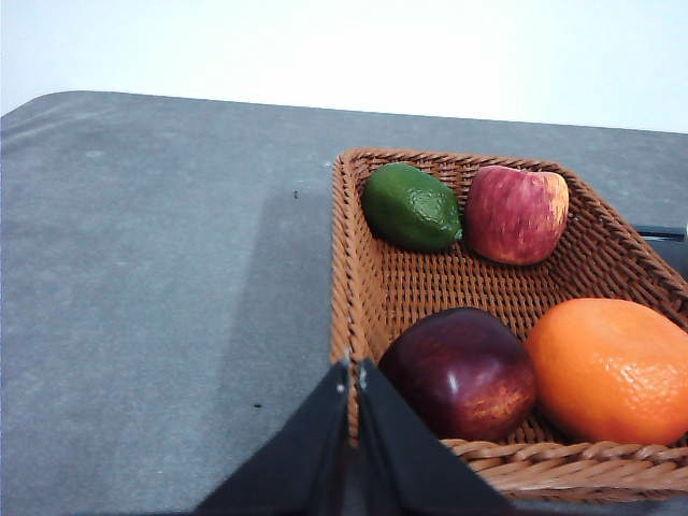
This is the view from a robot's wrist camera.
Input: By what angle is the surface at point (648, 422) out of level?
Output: 67 degrees
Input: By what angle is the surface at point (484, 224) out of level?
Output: 86 degrees
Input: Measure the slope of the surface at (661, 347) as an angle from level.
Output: 7 degrees
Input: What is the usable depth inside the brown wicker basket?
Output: 5.6 centimetres
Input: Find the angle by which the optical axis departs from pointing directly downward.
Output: 57 degrees
